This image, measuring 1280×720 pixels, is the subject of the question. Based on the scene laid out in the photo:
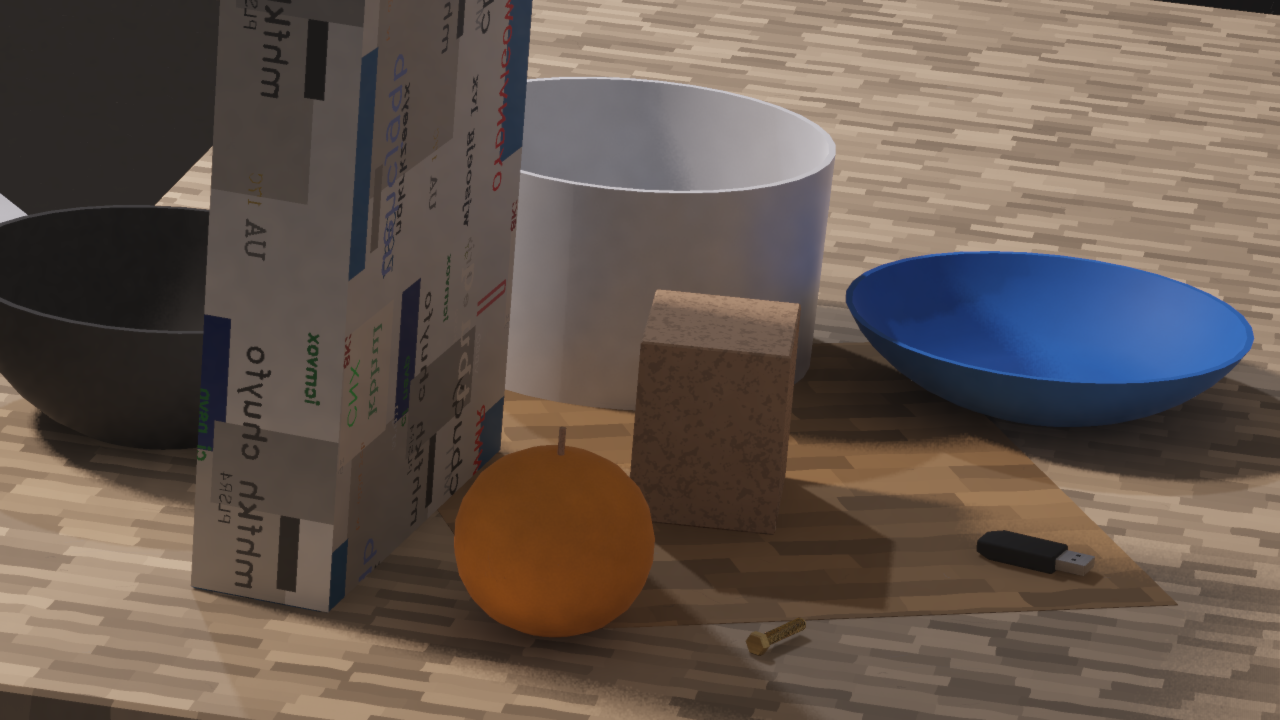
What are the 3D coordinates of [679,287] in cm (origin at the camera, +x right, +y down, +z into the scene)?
(1.6, -3.0, 197.0)

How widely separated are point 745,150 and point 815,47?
1.512 ft

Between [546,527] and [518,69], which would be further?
[518,69]

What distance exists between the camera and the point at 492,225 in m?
1.865

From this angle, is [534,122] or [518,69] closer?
[518,69]

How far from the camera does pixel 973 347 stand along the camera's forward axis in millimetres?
2081

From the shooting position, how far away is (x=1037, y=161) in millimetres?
2382

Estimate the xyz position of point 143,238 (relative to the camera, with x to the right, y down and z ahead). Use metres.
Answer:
(-0.205, -0.050, 1.986)

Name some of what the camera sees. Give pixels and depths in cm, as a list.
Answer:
- box [715,410]: 184.7 cm
- plug [1033,553]: 184.5 cm

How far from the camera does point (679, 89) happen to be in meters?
2.109

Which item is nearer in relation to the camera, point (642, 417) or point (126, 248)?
point (642, 417)

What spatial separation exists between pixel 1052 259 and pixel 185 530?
47.0 cm

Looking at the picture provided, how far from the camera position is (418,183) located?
1767mm

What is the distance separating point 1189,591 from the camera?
6.036 ft

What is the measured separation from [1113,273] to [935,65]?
453 millimetres

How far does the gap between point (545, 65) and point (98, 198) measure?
2245mm

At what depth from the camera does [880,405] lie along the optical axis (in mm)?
2016

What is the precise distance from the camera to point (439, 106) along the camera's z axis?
1.776 metres
